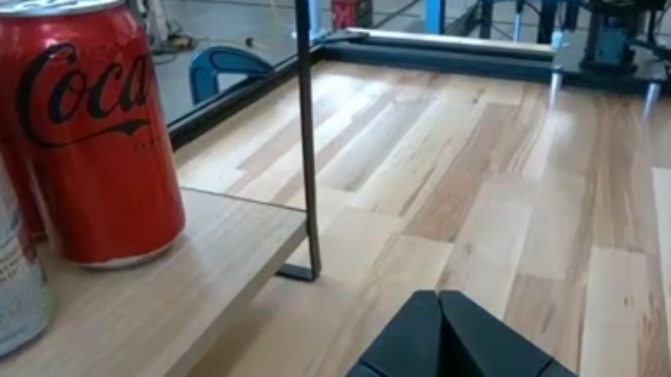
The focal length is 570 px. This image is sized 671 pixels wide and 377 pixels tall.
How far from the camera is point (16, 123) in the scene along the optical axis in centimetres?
25.2

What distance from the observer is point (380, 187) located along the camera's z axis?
17.89 inches

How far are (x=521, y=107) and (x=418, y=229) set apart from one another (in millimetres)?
277

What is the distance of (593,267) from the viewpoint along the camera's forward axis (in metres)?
0.34

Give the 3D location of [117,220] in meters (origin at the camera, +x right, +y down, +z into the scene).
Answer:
(-0.102, 0.016, 0.276)

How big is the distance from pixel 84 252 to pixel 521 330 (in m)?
0.23

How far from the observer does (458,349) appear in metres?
0.08

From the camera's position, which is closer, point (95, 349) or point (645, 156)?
point (95, 349)

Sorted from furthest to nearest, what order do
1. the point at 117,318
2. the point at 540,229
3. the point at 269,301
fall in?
the point at 540,229
the point at 269,301
the point at 117,318

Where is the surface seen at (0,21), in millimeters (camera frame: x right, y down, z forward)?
(-133, -66, 242)

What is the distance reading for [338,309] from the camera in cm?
32.5

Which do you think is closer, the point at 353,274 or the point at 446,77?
the point at 353,274

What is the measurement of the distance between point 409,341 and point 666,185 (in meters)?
0.44

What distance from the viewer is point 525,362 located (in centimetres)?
7.1

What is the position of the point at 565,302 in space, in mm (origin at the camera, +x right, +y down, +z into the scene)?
(135, 67, 318)

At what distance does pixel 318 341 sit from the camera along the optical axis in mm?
304

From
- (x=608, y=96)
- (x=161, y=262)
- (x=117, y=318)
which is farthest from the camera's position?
(x=608, y=96)

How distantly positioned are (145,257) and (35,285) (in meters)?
0.06

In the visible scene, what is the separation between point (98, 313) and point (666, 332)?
0.952 feet

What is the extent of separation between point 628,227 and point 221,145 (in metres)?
0.36

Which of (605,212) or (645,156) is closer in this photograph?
(605,212)

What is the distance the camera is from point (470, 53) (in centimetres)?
74.5

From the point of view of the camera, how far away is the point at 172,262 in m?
0.30
